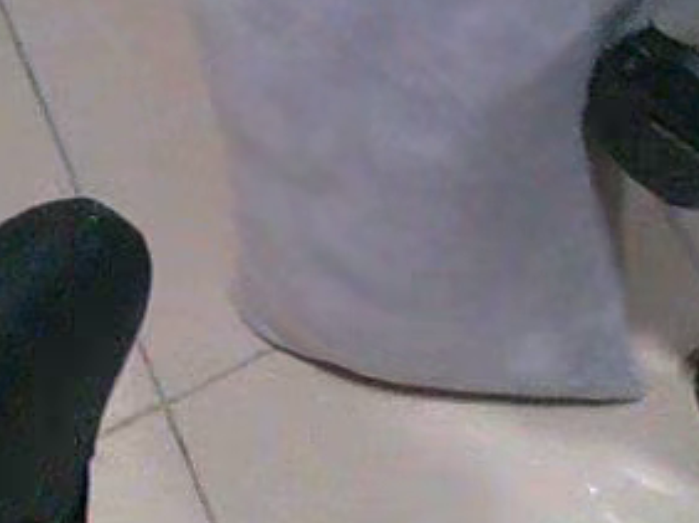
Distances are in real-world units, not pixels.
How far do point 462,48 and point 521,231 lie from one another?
0.397 ft

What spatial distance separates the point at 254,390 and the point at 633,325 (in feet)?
0.813

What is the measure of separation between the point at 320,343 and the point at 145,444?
5.20 inches

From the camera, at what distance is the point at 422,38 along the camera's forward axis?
43.1 cm

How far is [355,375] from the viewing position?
66.0cm

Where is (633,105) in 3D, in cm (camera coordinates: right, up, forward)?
(11.8, 6.5, 41.4)

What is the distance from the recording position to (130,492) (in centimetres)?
64.7

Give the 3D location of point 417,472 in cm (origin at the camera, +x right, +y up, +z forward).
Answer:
(4.2, -12.9, 63.3)

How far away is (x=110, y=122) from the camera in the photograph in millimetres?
737

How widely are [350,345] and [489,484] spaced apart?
0.120 metres

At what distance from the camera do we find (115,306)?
95mm

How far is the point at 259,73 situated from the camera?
474 millimetres

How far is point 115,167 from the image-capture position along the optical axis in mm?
724

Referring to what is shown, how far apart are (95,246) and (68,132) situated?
67.8 centimetres

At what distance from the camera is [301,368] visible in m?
0.664

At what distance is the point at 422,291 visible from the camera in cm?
56.3

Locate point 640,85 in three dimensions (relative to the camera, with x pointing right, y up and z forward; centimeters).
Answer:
(11.8, 7.1, 40.3)

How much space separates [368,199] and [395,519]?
22.1 cm
